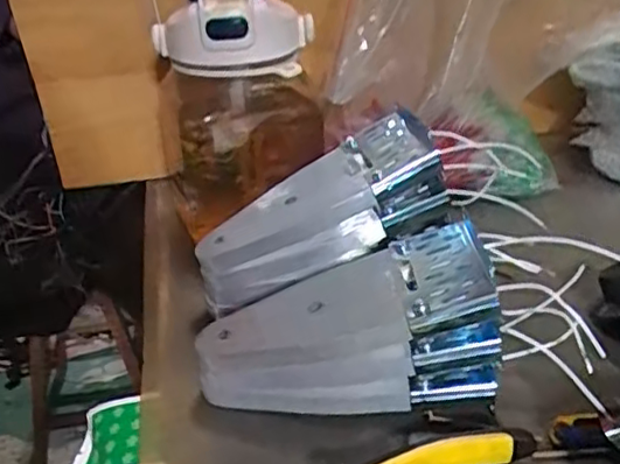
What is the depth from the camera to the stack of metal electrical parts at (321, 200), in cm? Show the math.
Opposite edges: (201, 276), (439, 154)
Real size across the view ≈ 17.6 cm
Apparent size = √((439 - 201)² + (276 - 154)²) = 267 px
Focal length ≈ 720 px
Depth = focal length × real size / apparent size = 720 × 17.6 / 267 = 47.5 cm
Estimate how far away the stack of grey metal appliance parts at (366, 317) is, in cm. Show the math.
Opposite edges: (197, 356), (499, 304)
Real size across the view ≈ 16.7 cm
Apparent size = √((499 - 197)² + (356 - 304)²) = 306 px
Depth = focal length × real size / apparent size = 720 × 16.7 / 306 = 39.3 cm
